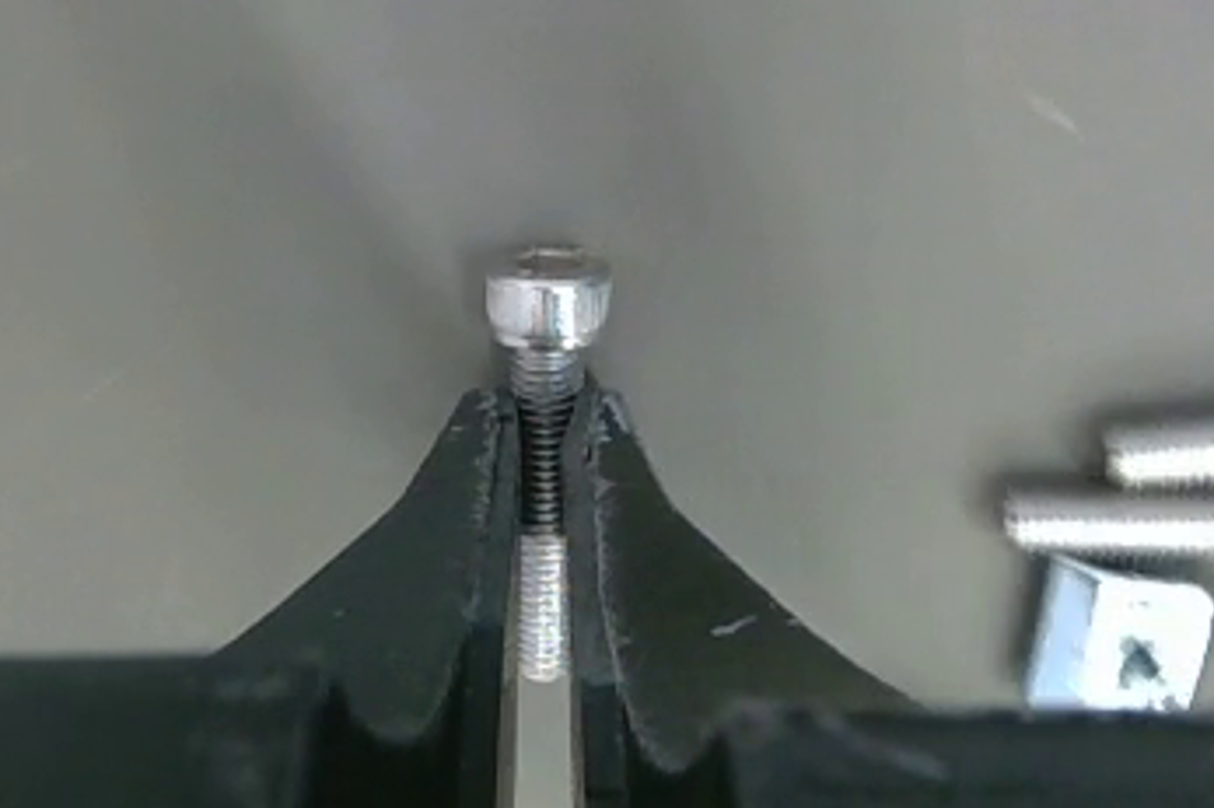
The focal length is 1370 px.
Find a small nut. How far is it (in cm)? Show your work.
Location: (1121, 641)
Endpoints: (1038, 630), (1203, 662)
Size in pixels = sqrt((1203 - 1038)**2 + (662 - 630)**2) = 168 px
True size ~ 1.8 cm
Depth = focal length * true size / size in pixels = 1370 * 1.8 / 168 = 14.7 cm
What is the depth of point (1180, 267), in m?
0.145
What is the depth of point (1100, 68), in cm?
14.1
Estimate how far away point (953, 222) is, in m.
0.145
